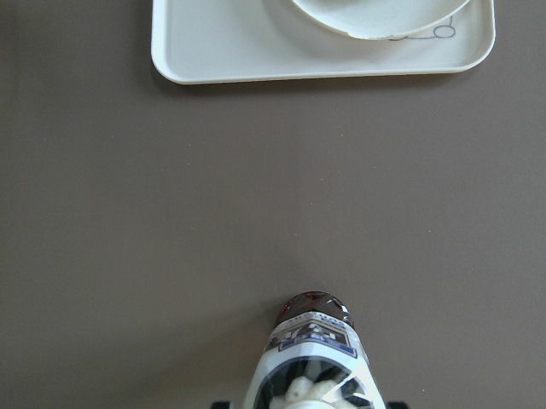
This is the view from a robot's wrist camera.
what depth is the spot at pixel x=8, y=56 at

roughly 39.9cm

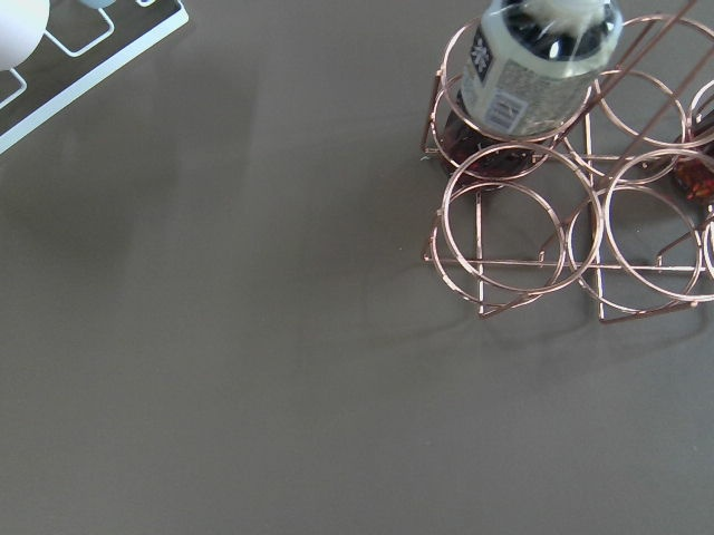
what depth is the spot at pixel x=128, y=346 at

roughly 39.1cm

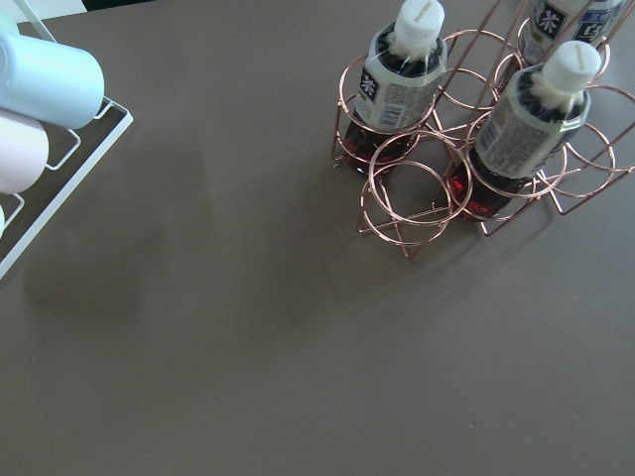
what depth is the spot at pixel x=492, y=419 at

roughly 43.6cm

